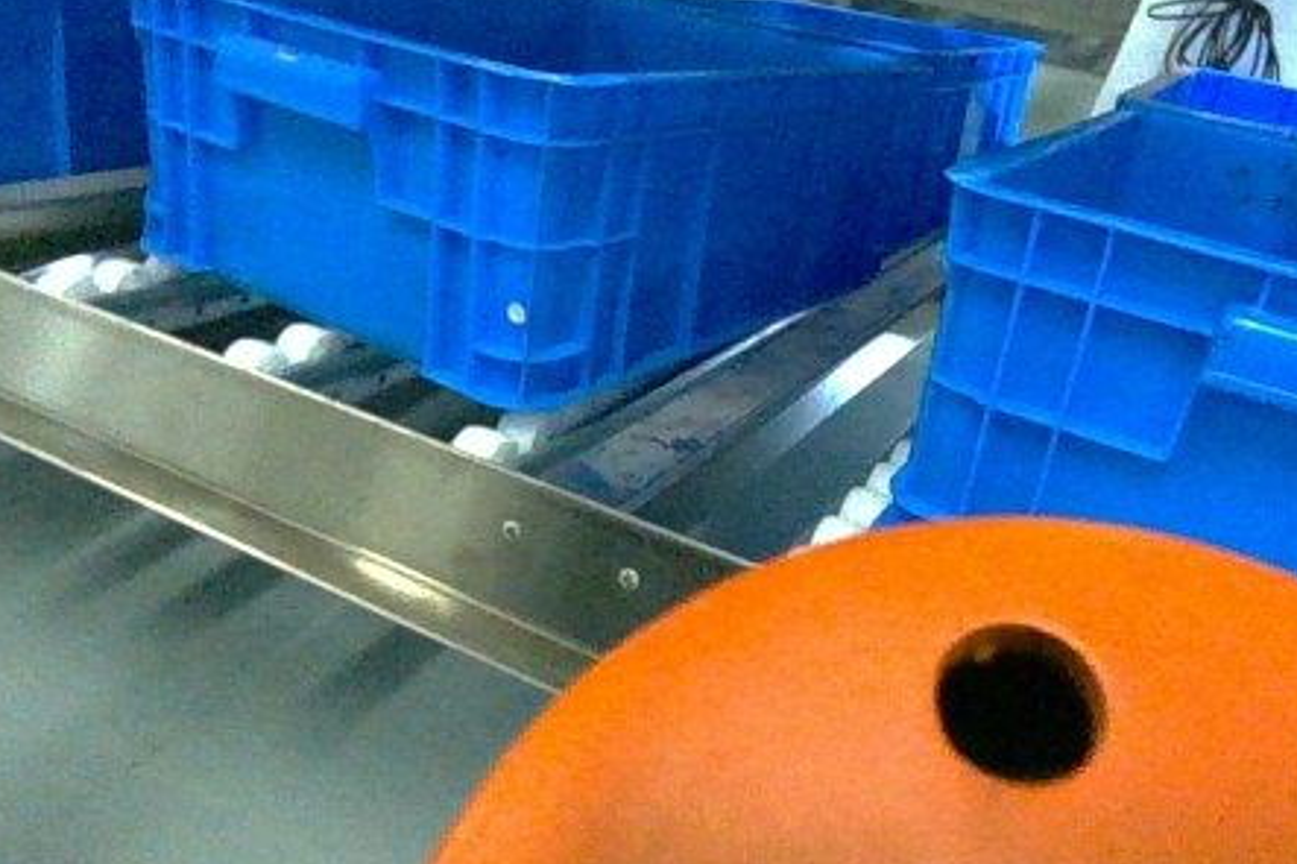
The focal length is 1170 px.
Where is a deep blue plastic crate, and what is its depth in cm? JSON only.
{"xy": [548, 197], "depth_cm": 53.2}
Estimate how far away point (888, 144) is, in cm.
82.7
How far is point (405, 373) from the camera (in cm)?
69.5
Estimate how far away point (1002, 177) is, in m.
0.473
